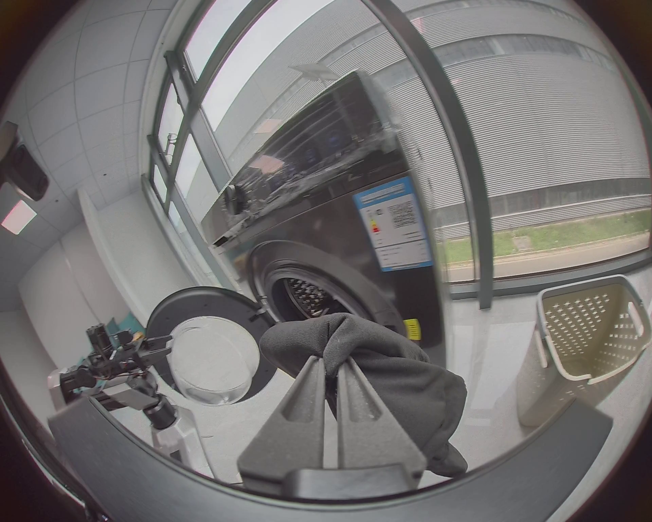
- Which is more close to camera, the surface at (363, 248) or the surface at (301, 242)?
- the surface at (363, 248)
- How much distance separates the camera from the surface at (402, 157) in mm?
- 140 mm
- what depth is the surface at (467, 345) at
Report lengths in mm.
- 562 mm
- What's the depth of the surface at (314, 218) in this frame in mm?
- 227 mm
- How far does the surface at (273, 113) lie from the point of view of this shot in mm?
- 783 mm
